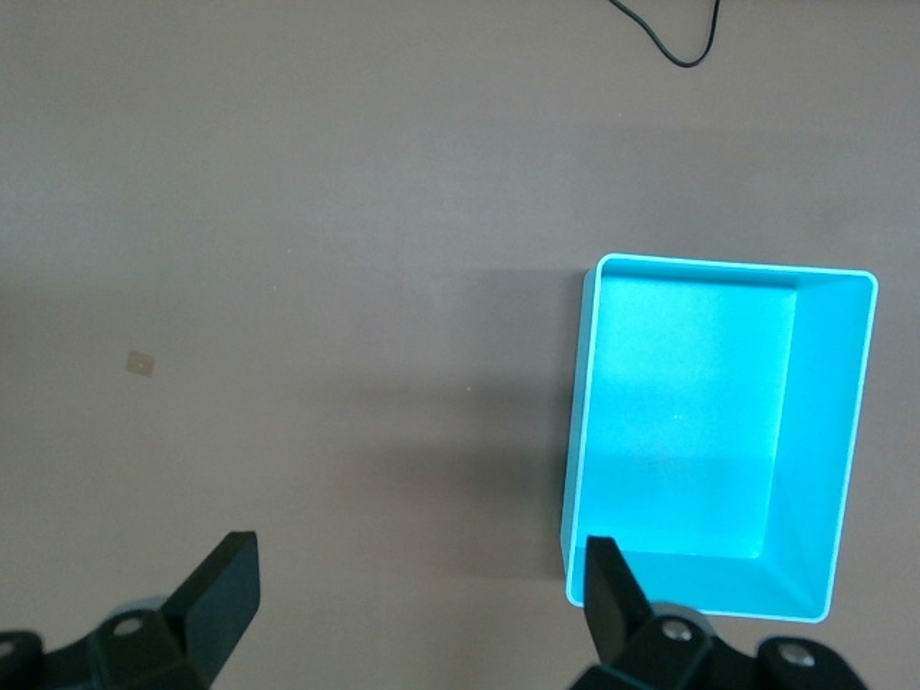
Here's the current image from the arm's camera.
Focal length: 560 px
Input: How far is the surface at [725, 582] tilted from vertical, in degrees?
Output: 3
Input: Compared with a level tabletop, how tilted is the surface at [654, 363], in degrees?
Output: 0
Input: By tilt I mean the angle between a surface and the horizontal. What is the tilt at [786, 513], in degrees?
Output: 89
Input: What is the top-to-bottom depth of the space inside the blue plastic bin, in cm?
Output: 10.1
